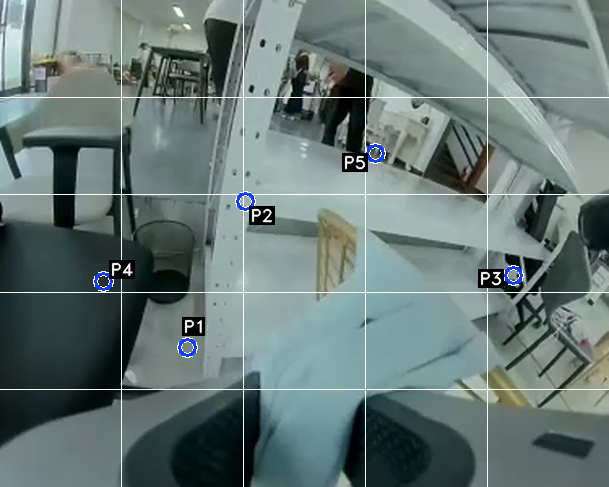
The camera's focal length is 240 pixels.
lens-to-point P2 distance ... 15.1 inches
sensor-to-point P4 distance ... 14.6 inches
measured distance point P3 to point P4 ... 101.3 inches
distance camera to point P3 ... 68.6 inches
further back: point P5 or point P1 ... Point P5
